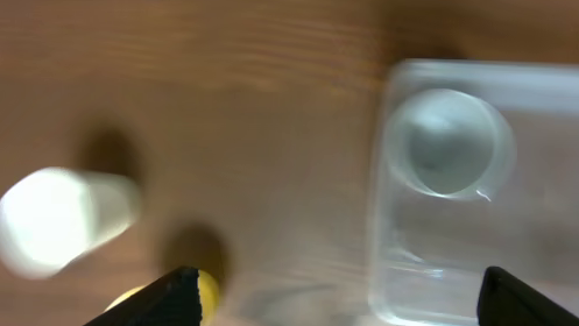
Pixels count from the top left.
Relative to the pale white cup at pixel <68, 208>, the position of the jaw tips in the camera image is lower.
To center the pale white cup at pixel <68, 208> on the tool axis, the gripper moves 21.5 centimetres to the left and 10.1 centimetres down.
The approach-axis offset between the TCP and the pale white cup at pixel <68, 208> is 18.2 centimetres.
